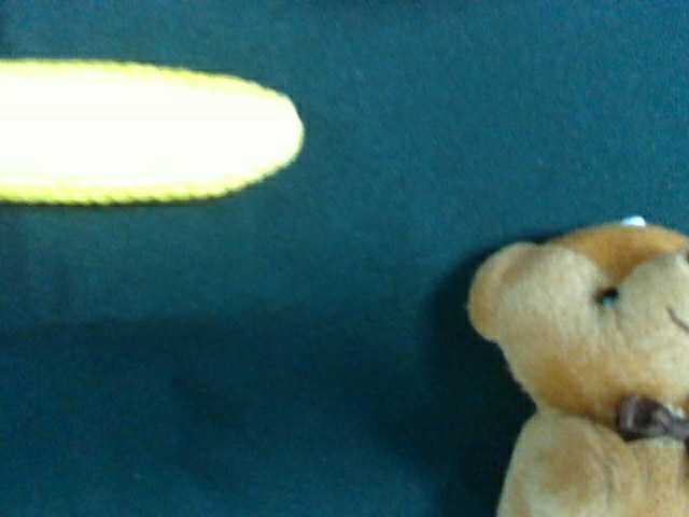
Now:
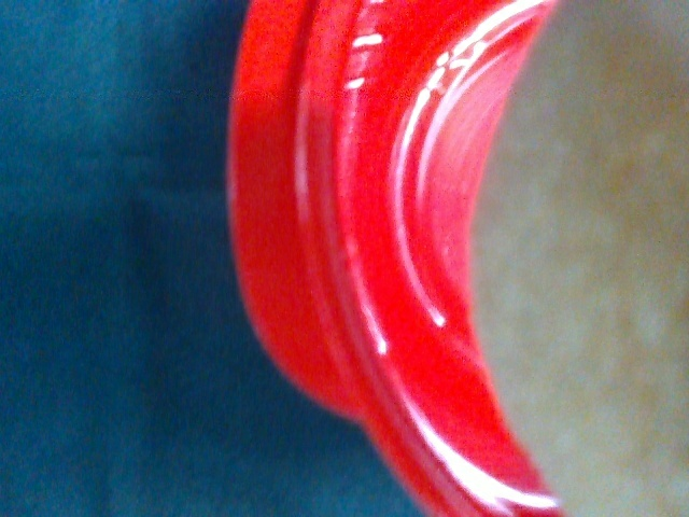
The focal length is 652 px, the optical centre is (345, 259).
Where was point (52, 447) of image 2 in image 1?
out of view
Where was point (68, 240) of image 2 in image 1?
out of view
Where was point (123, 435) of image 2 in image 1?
out of view
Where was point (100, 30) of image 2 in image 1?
out of view
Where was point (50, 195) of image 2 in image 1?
out of view
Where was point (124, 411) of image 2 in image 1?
out of view
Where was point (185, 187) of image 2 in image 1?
out of view
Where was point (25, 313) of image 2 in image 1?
out of view
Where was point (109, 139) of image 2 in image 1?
out of view
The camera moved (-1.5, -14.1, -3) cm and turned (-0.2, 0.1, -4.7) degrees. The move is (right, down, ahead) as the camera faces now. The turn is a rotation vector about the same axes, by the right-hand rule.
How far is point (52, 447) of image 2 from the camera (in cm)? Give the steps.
Same point in image 1: out of view, so can't triangulate
Estimated depth ≈ 21.1 cm
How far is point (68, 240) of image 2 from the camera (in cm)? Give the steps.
Same point in image 1: out of view, so can't triangulate
Estimated depth ≈ 21.1 cm
